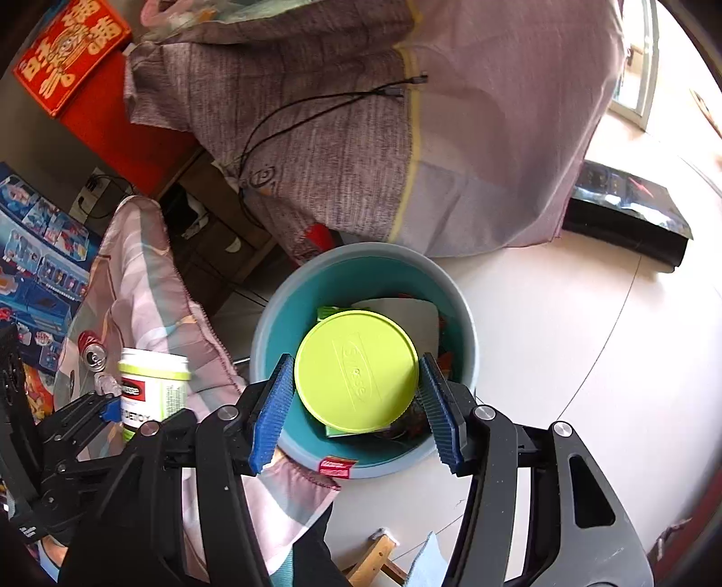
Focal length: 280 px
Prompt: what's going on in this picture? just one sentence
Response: it's a view looking down past a black gripper at a teal bin on a pale tiled floor, with cloths and household clutter around it.

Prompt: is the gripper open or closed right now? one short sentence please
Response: it's closed around something with a round yellow-green top.

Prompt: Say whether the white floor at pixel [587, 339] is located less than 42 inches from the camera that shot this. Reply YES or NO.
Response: YES

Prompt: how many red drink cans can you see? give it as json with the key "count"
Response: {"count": 1}

